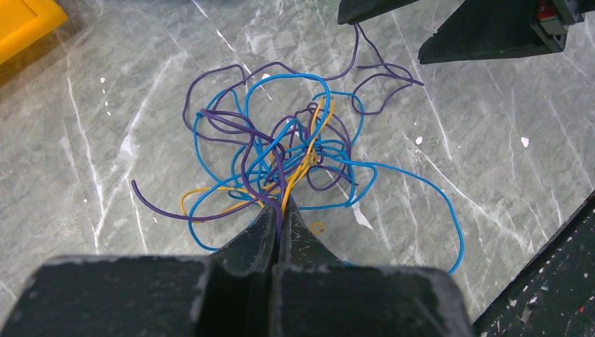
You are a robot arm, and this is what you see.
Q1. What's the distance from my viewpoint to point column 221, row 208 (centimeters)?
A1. 22.3 cm.

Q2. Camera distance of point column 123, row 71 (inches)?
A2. 9.4 in.

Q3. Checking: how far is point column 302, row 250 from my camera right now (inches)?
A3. 3.3 in.

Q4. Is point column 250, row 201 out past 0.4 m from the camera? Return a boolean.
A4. False

